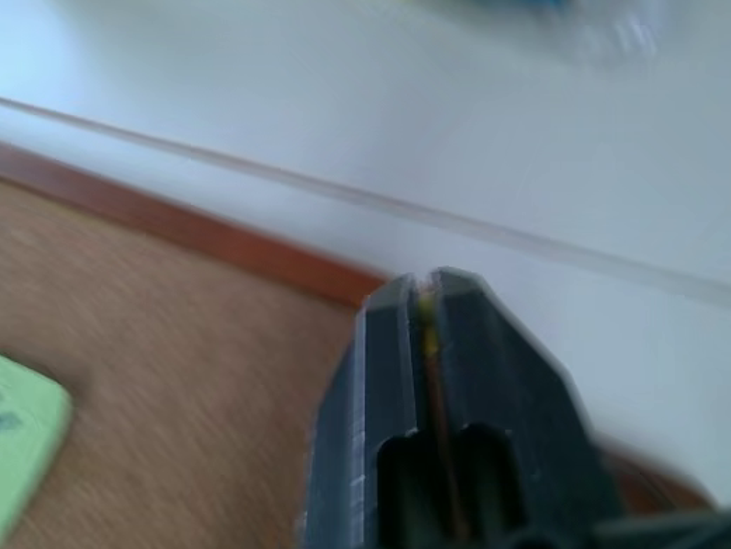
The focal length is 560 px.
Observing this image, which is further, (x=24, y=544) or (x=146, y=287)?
(x=146, y=287)

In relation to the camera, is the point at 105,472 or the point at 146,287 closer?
the point at 105,472

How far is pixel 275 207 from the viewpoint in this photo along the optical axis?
0.233 metres

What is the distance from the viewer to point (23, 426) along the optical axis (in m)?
0.176

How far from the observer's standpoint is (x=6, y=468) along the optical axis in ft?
0.555

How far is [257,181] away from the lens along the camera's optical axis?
0.240 meters

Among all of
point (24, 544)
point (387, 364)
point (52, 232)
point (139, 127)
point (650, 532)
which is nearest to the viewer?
point (650, 532)

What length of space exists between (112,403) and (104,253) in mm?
61

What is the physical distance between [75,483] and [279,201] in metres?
0.128

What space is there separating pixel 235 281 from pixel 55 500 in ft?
0.296

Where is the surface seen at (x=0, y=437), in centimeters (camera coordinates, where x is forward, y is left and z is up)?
(17.4, 11.6, -5.2)

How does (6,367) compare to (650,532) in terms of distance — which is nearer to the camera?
(650,532)

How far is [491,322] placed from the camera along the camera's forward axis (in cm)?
7.7

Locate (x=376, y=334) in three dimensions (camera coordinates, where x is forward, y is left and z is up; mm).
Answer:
(80, -2, -9)

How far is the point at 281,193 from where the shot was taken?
237 mm

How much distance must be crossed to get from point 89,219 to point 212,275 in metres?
0.057

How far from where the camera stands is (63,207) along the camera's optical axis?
220 millimetres

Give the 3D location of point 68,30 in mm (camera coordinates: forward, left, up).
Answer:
(286, 157, 129)

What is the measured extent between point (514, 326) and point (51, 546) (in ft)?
0.512

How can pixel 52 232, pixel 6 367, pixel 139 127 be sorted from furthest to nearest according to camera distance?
pixel 139 127, pixel 52 232, pixel 6 367

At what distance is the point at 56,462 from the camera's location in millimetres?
171

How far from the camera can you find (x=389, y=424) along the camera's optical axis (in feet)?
0.218

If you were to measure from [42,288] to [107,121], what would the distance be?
9.1 centimetres
